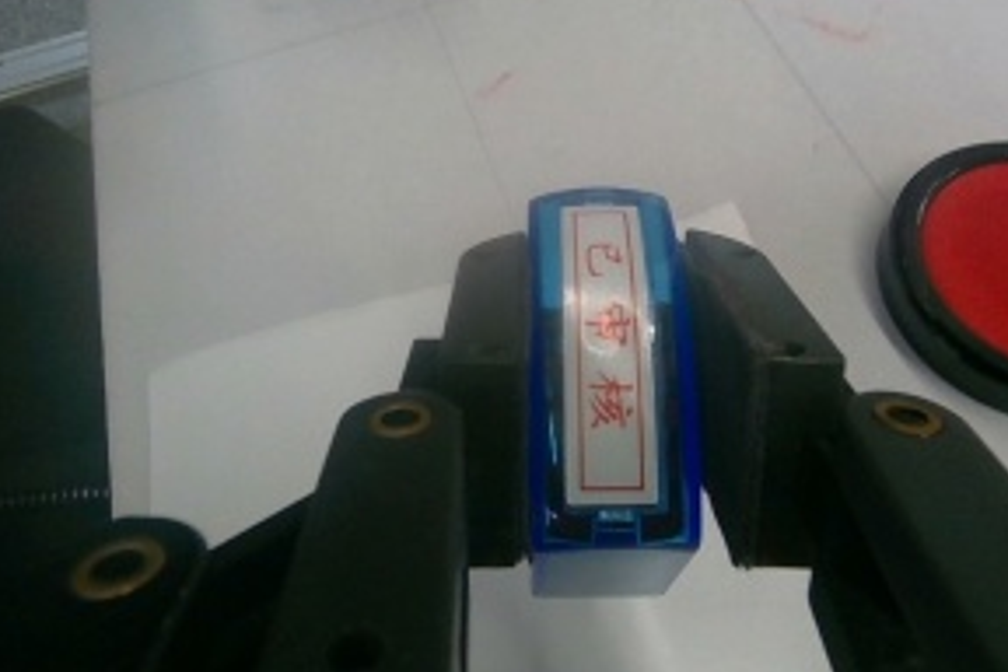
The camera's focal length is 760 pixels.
Q: Give the true size of the red-lettered white label along its longest axis.
A: 3.6 centimeters.
